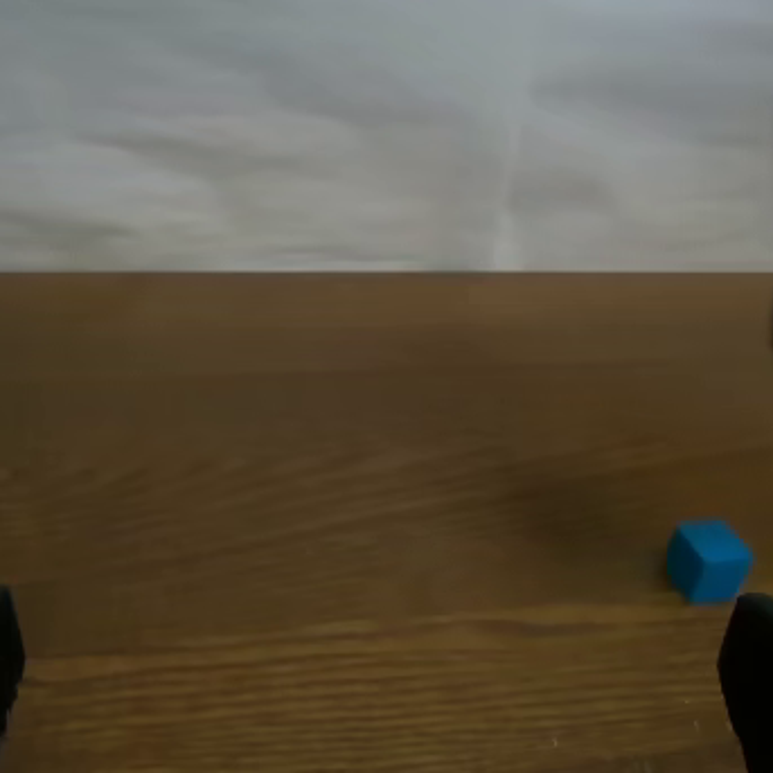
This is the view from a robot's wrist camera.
[request] How far does the camera sit from the blue cube in inches?
[reply] 13.1 in
[request] How far do I need to slide sideways to line up with the blue cube in inches?
[reply] right by 5.8 in
